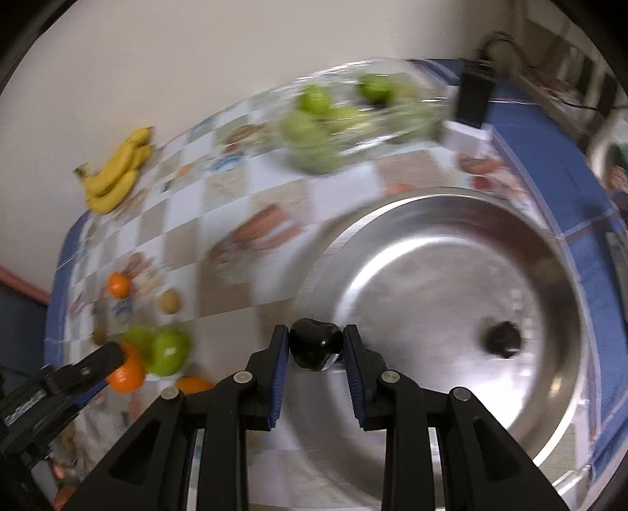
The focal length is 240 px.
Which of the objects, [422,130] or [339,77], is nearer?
[422,130]

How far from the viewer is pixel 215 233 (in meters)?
0.239

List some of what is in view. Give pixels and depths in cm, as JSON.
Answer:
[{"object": "glossy black fruit", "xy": [316, 350], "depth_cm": 11.4}, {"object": "white stand", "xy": [466, 138], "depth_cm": 17.9}, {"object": "steel bowl", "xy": [451, 275], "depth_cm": 16.2}]

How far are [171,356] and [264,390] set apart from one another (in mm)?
148

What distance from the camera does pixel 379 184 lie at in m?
0.208

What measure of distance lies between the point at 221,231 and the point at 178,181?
0.491 feet

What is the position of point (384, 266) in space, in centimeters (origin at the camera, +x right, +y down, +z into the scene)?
(5.4, -0.3, 17.7)

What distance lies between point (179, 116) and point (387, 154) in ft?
1.303

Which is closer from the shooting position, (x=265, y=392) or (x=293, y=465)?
(x=265, y=392)

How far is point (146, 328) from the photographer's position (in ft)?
0.741

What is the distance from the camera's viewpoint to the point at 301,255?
0.667 feet

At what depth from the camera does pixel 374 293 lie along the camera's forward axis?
17.4 cm

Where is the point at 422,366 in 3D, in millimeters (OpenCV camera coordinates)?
(77, 68, 148)

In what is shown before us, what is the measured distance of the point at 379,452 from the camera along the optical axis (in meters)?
0.130

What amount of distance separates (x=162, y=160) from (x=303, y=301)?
0.407 m

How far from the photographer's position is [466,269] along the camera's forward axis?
0.524ft

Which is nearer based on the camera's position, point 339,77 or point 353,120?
point 353,120

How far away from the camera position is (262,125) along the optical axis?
290 mm
